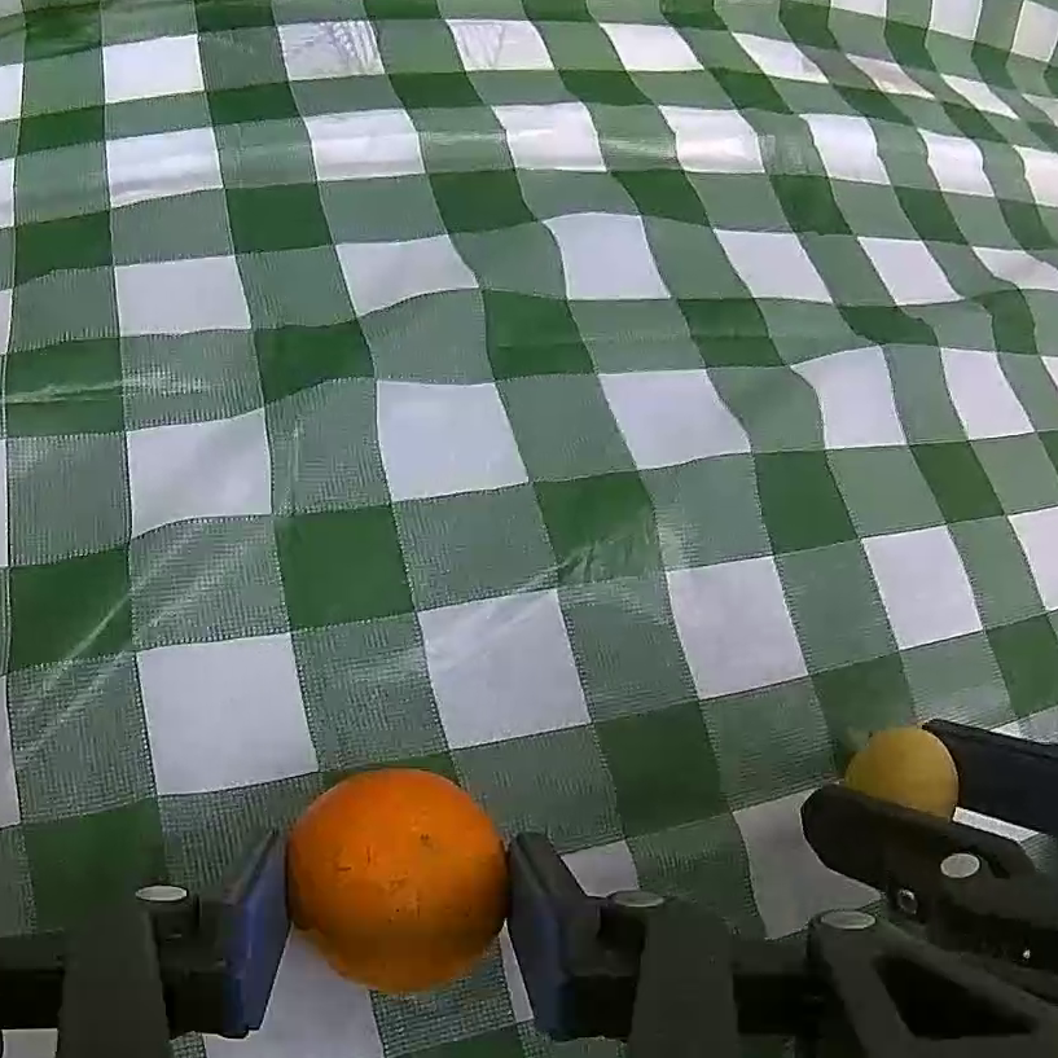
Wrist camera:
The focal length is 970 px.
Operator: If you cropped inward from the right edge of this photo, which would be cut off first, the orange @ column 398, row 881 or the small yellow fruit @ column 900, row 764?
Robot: the small yellow fruit
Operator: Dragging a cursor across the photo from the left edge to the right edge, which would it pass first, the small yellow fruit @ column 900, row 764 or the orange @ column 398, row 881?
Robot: the orange
